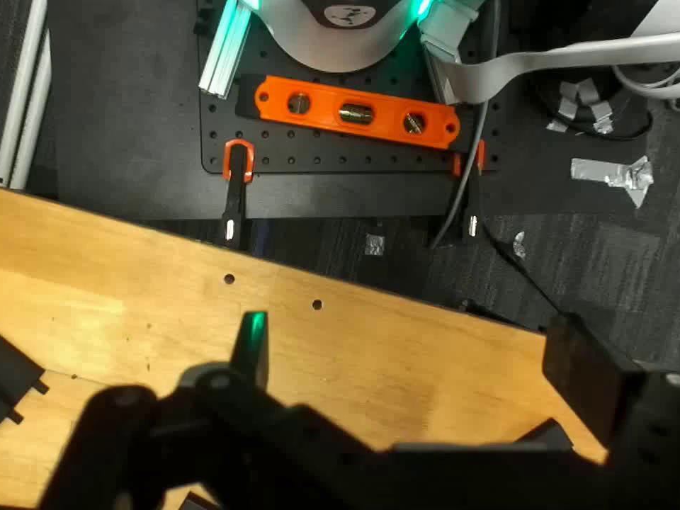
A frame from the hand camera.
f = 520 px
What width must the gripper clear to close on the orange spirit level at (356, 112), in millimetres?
41
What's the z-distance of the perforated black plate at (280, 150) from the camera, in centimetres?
52.0
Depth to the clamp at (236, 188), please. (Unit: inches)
19.7
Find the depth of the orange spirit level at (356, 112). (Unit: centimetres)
50.0
